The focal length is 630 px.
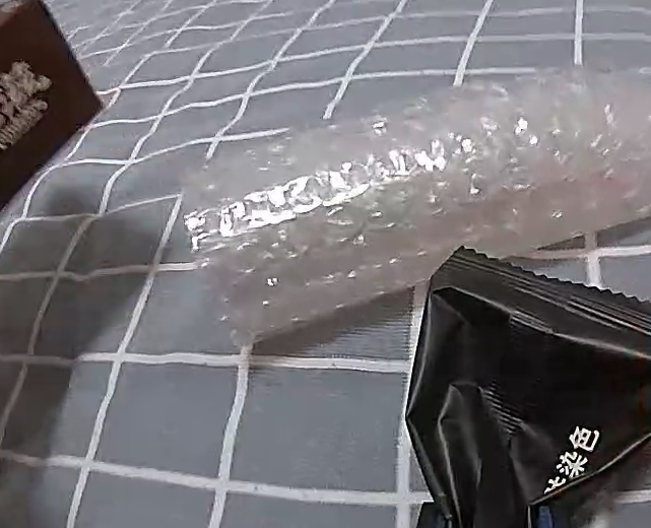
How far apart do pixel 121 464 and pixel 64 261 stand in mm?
105

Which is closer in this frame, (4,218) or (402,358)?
(402,358)

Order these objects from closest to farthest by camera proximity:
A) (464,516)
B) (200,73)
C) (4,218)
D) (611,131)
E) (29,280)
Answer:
(464,516)
(611,131)
(29,280)
(4,218)
(200,73)

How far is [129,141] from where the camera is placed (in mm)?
296

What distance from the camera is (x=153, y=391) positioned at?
184 mm

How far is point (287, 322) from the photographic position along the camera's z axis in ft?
0.556

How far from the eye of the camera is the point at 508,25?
0.290 meters

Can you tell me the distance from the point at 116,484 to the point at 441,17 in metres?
0.267

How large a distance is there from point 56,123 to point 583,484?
161 millimetres

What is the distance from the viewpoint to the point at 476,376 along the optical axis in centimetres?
12.2

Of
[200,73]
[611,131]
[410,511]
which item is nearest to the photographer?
[410,511]

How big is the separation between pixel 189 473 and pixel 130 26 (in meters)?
0.385

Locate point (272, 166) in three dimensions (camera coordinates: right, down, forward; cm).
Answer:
(-1.5, -2.7, 17.1)

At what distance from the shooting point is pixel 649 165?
0.521 feet

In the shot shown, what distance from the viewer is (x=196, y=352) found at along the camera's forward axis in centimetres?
18.8

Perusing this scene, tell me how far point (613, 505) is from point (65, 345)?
184 millimetres

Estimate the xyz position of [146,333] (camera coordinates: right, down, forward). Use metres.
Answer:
(-0.060, 0.021, 0.201)

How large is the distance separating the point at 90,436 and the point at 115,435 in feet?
0.033

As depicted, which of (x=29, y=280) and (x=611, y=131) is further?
(x=29, y=280)

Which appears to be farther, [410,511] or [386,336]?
[386,336]

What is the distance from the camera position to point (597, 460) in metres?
0.111

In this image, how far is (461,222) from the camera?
0.160 meters

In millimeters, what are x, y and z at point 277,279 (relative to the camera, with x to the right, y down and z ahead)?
(-12, 4, 162)
